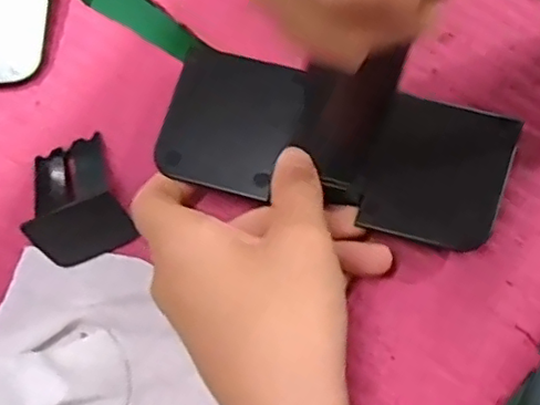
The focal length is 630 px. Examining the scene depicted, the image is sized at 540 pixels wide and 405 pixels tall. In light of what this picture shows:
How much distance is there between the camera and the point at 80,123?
13.07 inches

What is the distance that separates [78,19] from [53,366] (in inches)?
7.17

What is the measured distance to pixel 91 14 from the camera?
35.1cm

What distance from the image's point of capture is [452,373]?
0.267m

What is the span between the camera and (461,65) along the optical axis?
31.2cm

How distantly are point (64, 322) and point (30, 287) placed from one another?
0.093 feet

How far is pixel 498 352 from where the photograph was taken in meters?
0.266

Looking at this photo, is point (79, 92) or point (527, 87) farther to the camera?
point (79, 92)

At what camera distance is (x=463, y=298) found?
27.5 cm

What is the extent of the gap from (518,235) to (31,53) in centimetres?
26.5

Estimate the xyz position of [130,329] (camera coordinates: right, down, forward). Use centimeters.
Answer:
(-5.9, 5.4, 29.1)

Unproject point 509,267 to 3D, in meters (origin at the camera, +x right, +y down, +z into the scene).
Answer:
(0.108, 0.029, 0.275)

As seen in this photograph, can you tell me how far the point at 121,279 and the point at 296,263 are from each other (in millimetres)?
106

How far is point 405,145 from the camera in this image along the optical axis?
28.3 cm

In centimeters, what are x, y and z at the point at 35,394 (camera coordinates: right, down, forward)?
(-9.1, 7.6, 27.4)

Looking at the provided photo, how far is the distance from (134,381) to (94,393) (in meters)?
0.016

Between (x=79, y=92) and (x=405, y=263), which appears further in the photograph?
(x=79, y=92)

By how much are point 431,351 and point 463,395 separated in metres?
0.022

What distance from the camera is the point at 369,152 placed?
284 millimetres

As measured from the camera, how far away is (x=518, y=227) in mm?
280
